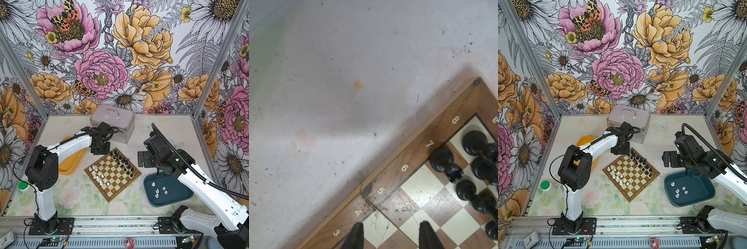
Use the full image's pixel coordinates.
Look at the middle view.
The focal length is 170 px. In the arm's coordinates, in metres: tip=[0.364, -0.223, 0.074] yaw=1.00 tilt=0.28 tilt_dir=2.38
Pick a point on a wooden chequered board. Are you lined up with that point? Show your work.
Wooden chequered board: pixel (404, 167)
Where the gripper would land: (388, 191)
Offset right in the image ≈ 0.012 m
Offset up in the image ≈ 0.018 m
Image right, in the arm's axes = (cos(yaw), sin(yaw)) = (cos(1.00), sin(1.00)) = (0.540, 0.841)
Image up, in the arm's axes = (-sin(yaw), cos(yaw)) = (-0.841, 0.540)
Move = offset right * image right + offset up * image up = 0.012 * (0.540, 0.841) + 0.018 * (-0.841, 0.540) = (-0.009, 0.020) m
New position = tip + move = (0.364, -0.223) + (-0.009, 0.020) = (0.355, -0.203) m
Length of the move = sqrt((-0.009)^2 + 0.020^2) = 0.022 m
Lined up (within 0.02 m)? 0.022 >= 0.02, so no
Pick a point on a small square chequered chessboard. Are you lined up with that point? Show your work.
Small square chequered chessboard: pixel (391, 179)
Where the gripper would land: (388, 191)
Offset right in the image ≈ 0.003 m
Offset up in the image ≈ 0.009 m
Image right, in the arm's axes = (cos(yaw), sin(yaw)) = (cos(1.00), sin(1.00)) = (0.540, 0.841)
Image up, in the arm's axes = (-sin(yaw), cos(yaw)) = (-0.841, 0.540)
Move = offset right * image right + offset up * image up = 0.003 * (0.540, 0.841) + 0.009 * (-0.841, 0.540) = (-0.006, 0.007) m
New position = tip + move = (0.364, -0.223) + (-0.006, 0.007) = (0.358, -0.216) m
Length of the move = sqrt((-0.006)^2 + 0.007^2) = 0.009 m
Lined up (within 0.02 m)? 0.009 < 0.02, so yes
